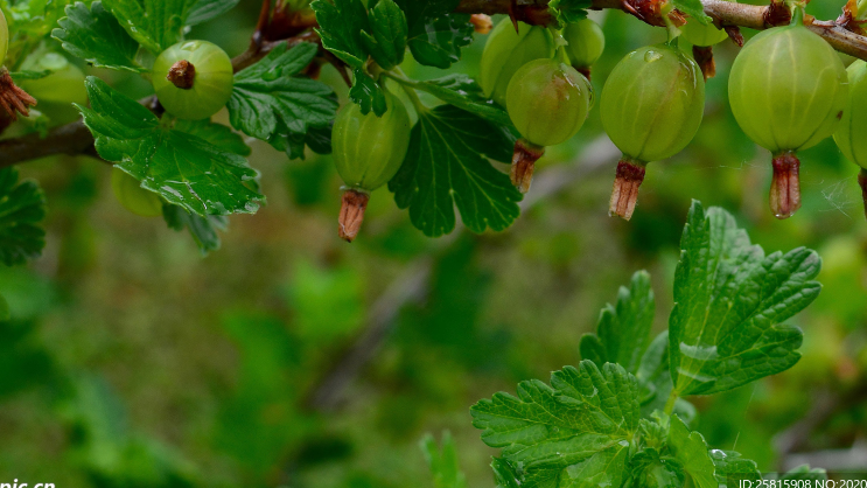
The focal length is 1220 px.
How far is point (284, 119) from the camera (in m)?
0.174
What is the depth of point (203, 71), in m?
0.172
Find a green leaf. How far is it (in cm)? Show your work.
Location: (735, 306)
Edge pixels: (720, 390), (745, 231)
Size in the image = √((745 − 720)² + (390 − 231)²) = 161 px
Actual size ≈ 2.3 cm
Distance = focal length × actual size / size in the image = 1220 × 2.3 / 161 = 17.4 cm
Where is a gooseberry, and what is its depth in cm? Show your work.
Location: (788, 102)
Edge pixels: (785, 216), (788, 27)
Size in the image = √((788 − 785)² + (216 − 27)²) = 189 px
Actual size ≈ 2.3 cm
Distance = focal length × actual size / size in the image = 1220 × 2.3 / 189 = 14.8 cm
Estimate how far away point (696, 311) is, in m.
0.177
